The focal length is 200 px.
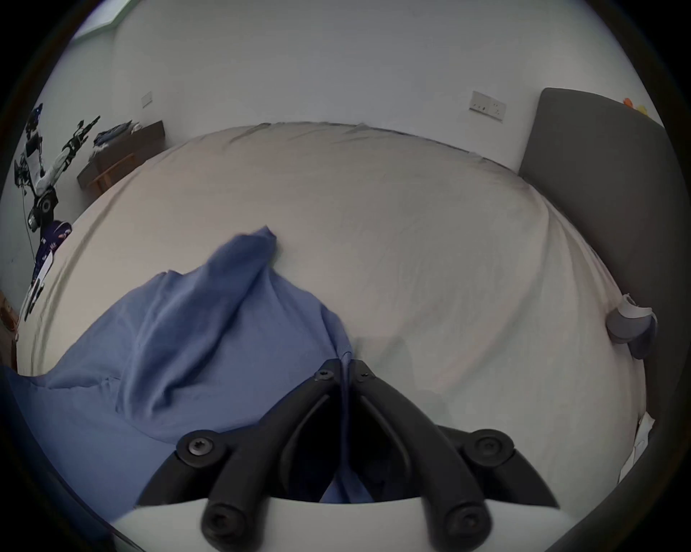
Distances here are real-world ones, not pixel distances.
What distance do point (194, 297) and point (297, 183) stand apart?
0.781 ft

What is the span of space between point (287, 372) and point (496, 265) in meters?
0.24

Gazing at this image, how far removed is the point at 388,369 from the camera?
4.93 inches

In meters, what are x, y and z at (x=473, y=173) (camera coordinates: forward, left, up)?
(0.449, -0.356, 0.288)

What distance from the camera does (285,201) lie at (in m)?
0.26

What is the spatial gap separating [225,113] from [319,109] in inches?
22.72

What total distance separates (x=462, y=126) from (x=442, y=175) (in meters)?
0.61

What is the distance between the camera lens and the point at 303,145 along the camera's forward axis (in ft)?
1.57

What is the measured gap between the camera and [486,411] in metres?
0.10

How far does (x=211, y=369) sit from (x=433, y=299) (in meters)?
0.18

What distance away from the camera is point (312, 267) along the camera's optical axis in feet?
0.60

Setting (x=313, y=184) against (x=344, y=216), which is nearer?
(x=344, y=216)

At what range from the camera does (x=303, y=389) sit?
0.255 feet

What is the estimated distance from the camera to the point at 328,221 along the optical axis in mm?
230

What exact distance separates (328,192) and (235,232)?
0.465 ft

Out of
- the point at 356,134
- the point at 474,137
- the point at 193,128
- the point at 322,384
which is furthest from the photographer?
the point at 193,128

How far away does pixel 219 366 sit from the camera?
0.392 feet

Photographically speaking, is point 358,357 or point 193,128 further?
point 193,128

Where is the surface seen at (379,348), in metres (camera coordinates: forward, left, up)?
(0.135, -0.024, -0.050)

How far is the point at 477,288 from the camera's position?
17.4 centimetres

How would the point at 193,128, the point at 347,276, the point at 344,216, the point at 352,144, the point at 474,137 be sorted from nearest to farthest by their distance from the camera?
the point at 347,276 → the point at 344,216 → the point at 352,144 → the point at 474,137 → the point at 193,128

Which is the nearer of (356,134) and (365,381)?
(365,381)

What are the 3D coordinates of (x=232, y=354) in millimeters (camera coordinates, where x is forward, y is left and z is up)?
(126, 81, -56)
